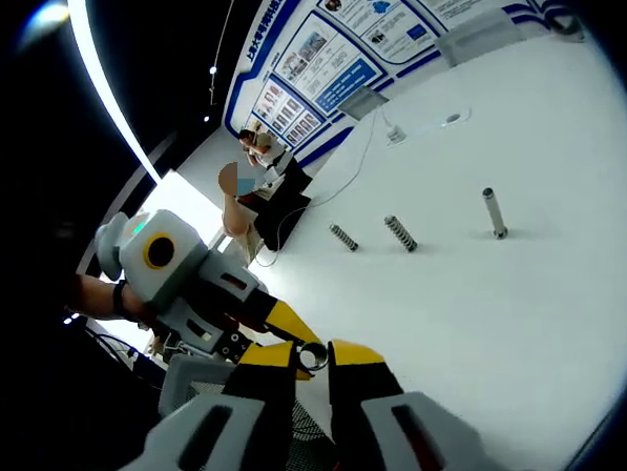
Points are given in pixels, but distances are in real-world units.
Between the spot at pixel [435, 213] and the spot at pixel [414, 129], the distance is 35.4 centimeters.
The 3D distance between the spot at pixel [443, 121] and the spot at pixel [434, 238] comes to 34.8 centimeters.
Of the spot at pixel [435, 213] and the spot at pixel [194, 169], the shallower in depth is the spot at pixel [435, 213].
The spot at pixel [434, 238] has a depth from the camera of 24.5 centimeters.
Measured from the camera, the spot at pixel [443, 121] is 40.1 centimeters away.
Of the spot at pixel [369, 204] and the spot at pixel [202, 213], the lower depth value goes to the spot at pixel [369, 204].
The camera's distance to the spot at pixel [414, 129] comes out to 49.6 centimeters.
